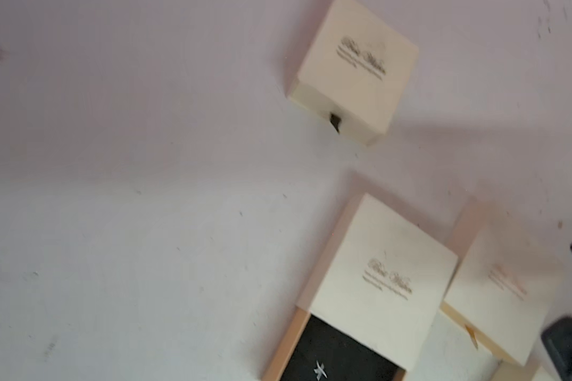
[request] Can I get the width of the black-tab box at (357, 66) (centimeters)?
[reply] Roughly 7.8 cm.
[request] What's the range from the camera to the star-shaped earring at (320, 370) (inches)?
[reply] Roughly 10.0 in.
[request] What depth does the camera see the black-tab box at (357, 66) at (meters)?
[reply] Roughly 0.270 m.
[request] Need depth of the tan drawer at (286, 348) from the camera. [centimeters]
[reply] Roughly 25.0 cm.
